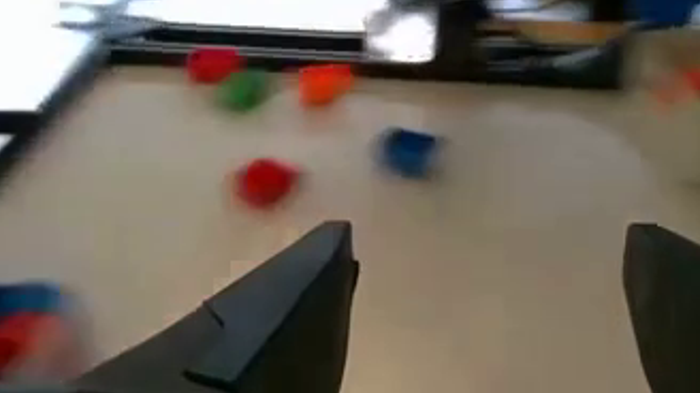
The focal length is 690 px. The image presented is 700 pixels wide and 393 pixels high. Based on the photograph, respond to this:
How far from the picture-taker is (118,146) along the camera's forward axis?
60.6 centimetres

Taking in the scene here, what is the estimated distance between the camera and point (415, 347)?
1.404 ft

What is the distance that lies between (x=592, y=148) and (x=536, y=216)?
117 millimetres

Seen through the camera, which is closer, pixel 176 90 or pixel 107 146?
pixel 107 146

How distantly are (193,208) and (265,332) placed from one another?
1.570ft

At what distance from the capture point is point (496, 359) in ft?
1.369

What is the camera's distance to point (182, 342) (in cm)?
7.1

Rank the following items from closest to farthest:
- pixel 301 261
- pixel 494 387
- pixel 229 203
1. pixel 301 261
2. pixel 494 387
3. pixel 229 203

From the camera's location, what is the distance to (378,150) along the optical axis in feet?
1.948

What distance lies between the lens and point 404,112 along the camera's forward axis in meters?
0.642

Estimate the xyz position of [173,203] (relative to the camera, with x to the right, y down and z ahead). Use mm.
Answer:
(-133, 5, 541)

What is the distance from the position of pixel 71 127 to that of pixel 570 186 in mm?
435

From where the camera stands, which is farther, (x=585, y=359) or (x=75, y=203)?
(x=75, y=203)

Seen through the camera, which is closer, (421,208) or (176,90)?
(421,208)

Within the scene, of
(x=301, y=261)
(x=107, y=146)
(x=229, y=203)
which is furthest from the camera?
(x=107, y=146)

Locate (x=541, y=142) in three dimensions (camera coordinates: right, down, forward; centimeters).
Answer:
(17.0, -4.8, 60.0)

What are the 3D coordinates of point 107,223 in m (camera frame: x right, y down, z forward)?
(-0.176, 0.018, 0.525)

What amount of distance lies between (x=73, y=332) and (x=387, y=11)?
51.6 cm

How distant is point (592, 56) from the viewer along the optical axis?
0.674 metres

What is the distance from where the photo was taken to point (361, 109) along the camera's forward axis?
2.121ft

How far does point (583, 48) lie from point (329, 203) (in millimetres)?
353

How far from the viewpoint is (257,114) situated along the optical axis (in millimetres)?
642

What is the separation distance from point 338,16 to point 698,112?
1.370 feet
